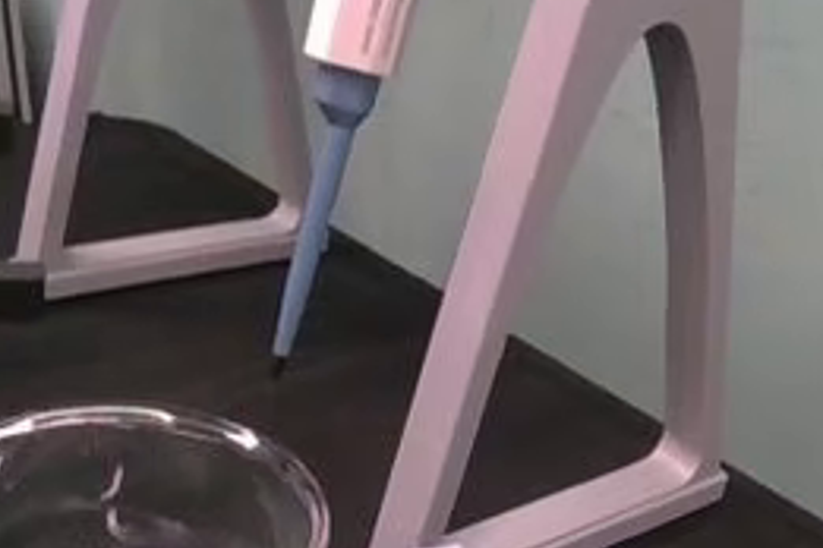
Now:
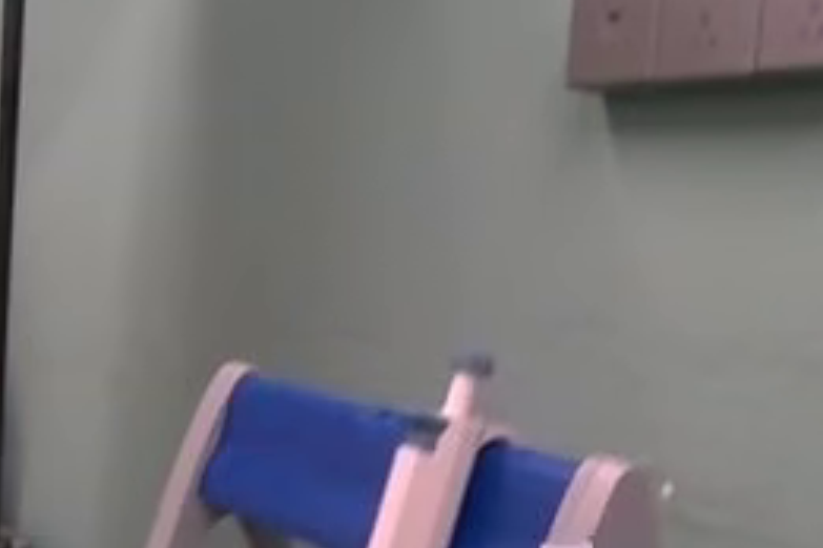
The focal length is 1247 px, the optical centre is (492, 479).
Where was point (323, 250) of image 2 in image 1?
out of view
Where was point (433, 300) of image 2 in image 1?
out of view
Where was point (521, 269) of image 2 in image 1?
out of view
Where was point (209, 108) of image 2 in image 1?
out of view
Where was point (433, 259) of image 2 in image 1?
out of view
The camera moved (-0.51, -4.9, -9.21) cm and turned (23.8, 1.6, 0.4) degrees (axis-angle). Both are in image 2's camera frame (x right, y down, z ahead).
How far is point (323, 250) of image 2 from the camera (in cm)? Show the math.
In image 1: out of view, so can't triangulate
Depth by eye ~ 120.5 cm
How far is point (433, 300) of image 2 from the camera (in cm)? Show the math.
In image 1: out of view, so can't triangulate
Depth by eye ~ 108.7 cm
